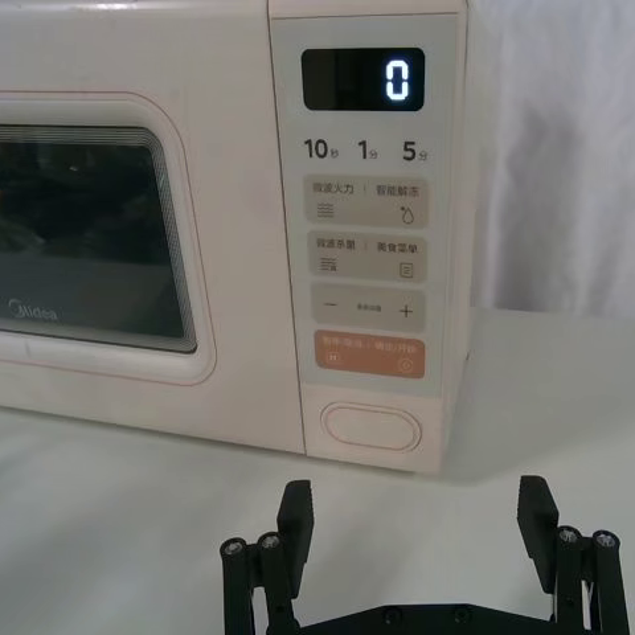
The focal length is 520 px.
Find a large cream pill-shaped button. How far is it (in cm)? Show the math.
Pixel: (355, 423)
Edge pixels: (322, 419), (420, 433)
Apparent size = √((420 − 322)² + (433 − 419)²) = 99 px
Physical size ≈ 5.6 cm
Depth = focal length × physical size ÷ apparent size = 520 × 5.6 ÷ 99 = 29.4 cm
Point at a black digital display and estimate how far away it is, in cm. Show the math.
Pixel: (343, 78)
Edge pixels: (303, 79), (423, 79)
Apparent size = 423 − 303 = 120 px
Physical size ≈ 5.1 cm
Depth = focal length × physical size ÷ apparent size = 520 × 5.1 ÷ 120 = 22.1 cm
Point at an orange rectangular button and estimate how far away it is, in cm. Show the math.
Pixel: (340, 351)
Edge pixels: (315, 348), (425, 360)
Apparent size = √((425 − 315)² + (360 − 348)²) = 111 px
Physical size ≈ 5.9 cm
Depth = focal length × physical size ÷ apparent size = 520 × 5.9 ÷ 111 = 27.6 cm
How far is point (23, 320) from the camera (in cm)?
32.3
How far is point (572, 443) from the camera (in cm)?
34.3
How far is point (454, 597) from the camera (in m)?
0.24
